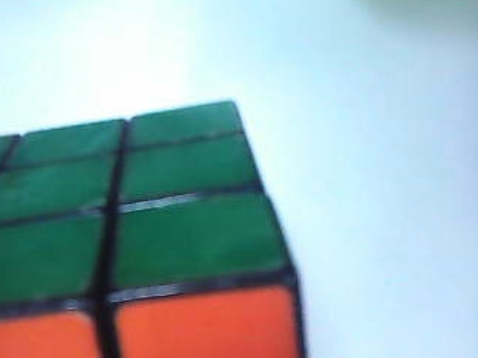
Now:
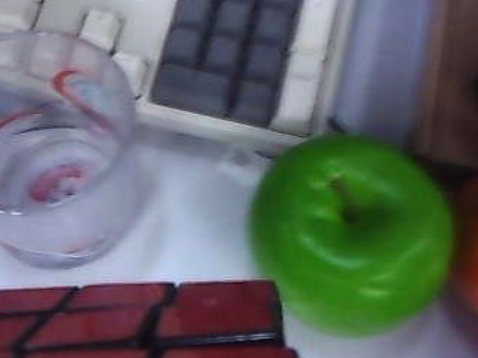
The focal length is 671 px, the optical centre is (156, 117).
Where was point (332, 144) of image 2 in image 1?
out of view
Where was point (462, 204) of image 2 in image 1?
out of view
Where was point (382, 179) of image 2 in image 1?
out of view
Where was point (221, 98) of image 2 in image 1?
out of view
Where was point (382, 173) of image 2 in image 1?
out of view
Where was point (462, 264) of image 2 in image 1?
out of view
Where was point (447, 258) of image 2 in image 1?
out of view
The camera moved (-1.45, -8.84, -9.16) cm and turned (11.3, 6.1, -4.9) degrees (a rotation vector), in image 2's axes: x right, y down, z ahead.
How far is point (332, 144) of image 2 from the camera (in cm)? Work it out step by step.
In image 1: out of view, so can't triangulate
Estimated depth: about 27.3 cm
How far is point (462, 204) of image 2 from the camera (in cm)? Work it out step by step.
In image 1: out of view, so can't triangulate
Estimated depth: about 28.0 cm
